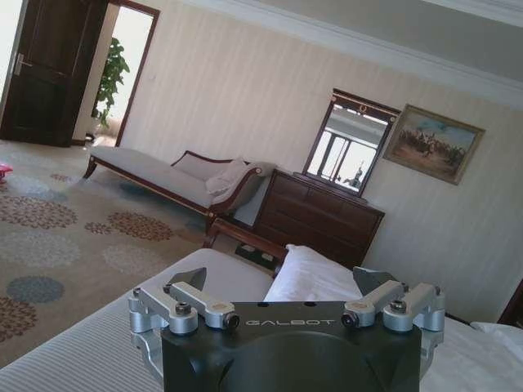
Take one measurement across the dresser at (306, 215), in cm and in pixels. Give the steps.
True span ≈ 113.1 cm
Opposite edges: (264, 198), (370, 242)
Span in pixels = √((370 - 264)² + (242 - 198)²) = 115 px
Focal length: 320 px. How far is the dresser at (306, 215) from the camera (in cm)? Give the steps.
Depth = focal length × true span / span in pixels = 320 × 113.1 / 115 = 314.7 cm
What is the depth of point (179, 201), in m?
3.28
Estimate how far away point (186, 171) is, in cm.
385.7
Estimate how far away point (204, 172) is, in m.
3.81
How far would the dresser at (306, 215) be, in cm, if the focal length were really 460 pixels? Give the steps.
Depth = focal length × true span / span in pixels = 460 × 113.1 / 115 = 452.4 cm
